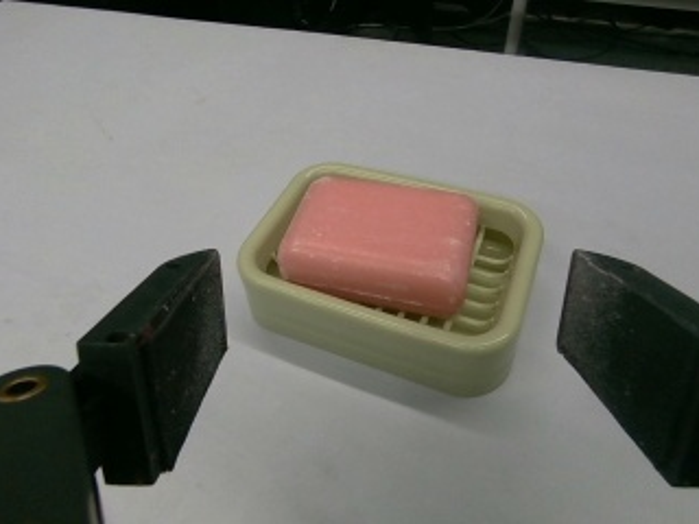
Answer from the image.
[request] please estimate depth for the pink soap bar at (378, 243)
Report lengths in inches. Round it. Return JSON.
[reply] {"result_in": 7}
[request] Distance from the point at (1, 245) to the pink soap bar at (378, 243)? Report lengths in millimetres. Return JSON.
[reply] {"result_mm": 232}
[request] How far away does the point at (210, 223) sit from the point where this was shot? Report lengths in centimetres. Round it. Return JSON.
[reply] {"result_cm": 27}
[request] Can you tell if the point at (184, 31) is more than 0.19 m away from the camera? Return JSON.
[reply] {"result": true}
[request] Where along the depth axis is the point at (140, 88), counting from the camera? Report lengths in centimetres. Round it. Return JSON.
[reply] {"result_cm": 38}
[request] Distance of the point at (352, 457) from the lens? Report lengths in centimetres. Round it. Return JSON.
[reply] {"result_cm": 18}
